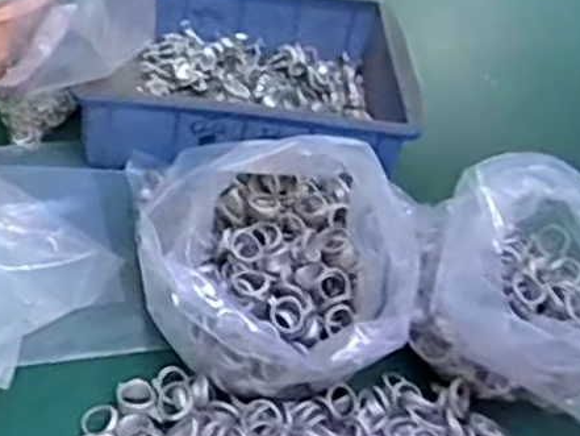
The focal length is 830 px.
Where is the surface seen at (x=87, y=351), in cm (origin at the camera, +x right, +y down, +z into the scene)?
(-11.7, 7.7, 47.5)

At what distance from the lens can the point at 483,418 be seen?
1.580 ft

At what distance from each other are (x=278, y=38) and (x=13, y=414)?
14.76 inches

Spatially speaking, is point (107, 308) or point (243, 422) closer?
point (243, 422)

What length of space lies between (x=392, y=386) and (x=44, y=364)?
7.82 inches

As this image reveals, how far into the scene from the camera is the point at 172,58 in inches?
25.44

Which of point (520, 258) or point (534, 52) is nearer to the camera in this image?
point (520, 258)

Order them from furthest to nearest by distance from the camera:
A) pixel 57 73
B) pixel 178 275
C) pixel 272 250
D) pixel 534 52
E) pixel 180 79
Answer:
pixel 534 52, pixel 180 79, pixel 57 73, pixel 272 250, pixel 178 275

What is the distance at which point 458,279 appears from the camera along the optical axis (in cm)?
46.3

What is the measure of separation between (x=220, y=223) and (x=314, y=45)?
0.240 meters

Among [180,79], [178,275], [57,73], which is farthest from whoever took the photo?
[180,79]

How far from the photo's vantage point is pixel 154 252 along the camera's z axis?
443 millimetres

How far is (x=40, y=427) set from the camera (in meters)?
0.441

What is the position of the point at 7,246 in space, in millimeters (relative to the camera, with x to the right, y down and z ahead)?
(-175, 18, 499)

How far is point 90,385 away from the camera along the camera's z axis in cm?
46.2

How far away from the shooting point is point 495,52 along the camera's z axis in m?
1.282

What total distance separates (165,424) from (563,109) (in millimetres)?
897

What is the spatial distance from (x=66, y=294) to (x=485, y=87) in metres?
0.991

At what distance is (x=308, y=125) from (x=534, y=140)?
82.2cm

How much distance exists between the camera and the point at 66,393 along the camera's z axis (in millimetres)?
457

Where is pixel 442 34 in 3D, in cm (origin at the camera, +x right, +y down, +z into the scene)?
(26.5, -32.1, 147.4)

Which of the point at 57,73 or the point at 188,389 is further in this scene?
the point at 57,73

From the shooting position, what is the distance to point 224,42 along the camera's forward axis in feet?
2.179
